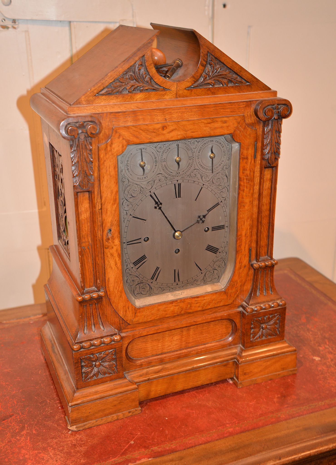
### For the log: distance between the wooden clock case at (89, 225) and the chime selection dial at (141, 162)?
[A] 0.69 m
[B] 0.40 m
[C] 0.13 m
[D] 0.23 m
C

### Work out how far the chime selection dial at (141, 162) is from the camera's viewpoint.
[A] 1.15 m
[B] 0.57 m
A

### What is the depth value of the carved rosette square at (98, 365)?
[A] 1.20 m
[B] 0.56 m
A

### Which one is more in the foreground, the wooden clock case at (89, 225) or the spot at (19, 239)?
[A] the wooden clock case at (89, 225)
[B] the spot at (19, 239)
A

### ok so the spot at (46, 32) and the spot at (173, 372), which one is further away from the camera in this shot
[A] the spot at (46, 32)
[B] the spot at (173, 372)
A

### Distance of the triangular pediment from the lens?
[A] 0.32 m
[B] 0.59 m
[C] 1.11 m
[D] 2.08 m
C

